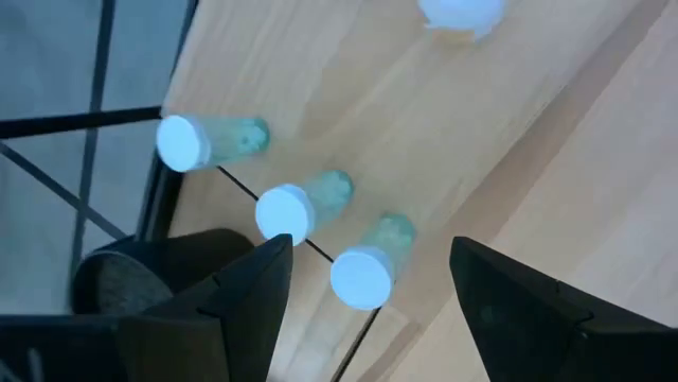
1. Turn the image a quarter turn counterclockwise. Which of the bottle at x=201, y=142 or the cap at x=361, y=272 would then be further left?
the bottle
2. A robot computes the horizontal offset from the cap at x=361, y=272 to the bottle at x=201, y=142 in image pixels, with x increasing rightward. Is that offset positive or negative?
negative
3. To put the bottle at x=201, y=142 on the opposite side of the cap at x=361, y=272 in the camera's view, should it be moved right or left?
right
